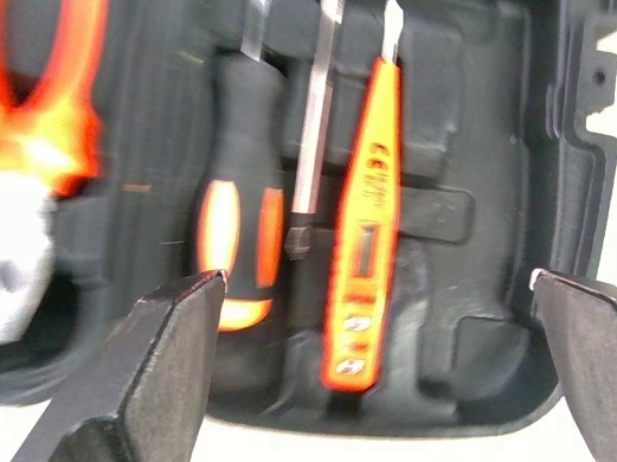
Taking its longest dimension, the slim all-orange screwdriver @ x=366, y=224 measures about 111 mm.
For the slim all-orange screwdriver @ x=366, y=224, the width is 19 mm.
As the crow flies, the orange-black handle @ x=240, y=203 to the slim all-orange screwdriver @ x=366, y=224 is 39 mm.
